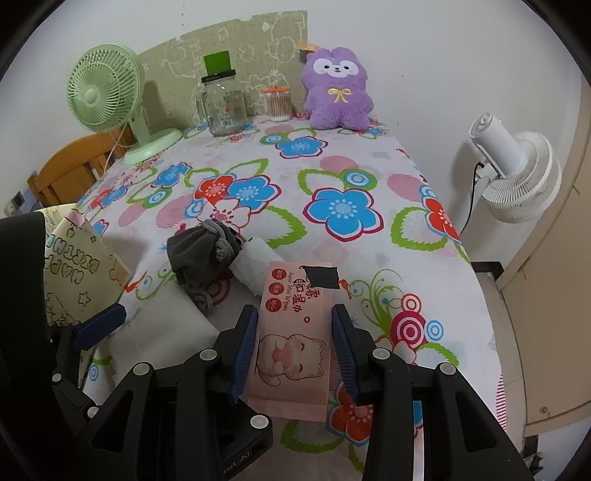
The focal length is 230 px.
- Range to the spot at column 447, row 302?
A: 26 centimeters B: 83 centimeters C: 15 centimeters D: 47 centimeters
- C
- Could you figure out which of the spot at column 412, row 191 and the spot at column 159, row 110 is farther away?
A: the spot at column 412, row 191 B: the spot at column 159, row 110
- B
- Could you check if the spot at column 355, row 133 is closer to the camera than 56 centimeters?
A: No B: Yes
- B
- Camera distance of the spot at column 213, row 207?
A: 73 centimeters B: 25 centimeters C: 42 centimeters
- B
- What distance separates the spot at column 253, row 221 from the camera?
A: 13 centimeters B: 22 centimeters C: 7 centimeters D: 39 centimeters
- B
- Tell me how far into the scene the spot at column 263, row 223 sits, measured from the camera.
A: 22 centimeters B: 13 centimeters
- A
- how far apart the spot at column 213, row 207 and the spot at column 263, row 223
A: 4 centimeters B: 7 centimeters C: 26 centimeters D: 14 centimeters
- B
